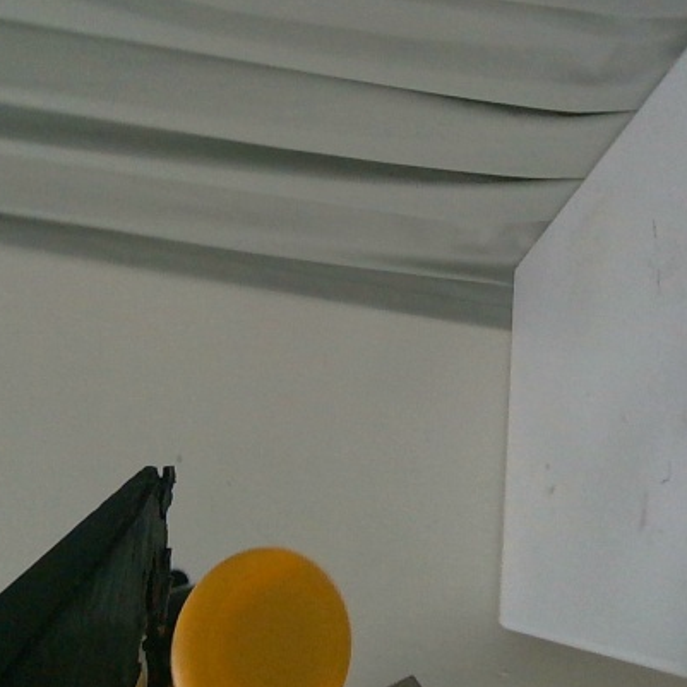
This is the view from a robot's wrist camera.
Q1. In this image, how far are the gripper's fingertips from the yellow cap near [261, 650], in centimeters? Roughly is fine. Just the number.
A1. 7

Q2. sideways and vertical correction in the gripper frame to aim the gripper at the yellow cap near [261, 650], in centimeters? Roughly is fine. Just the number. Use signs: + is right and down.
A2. (-3, 6)

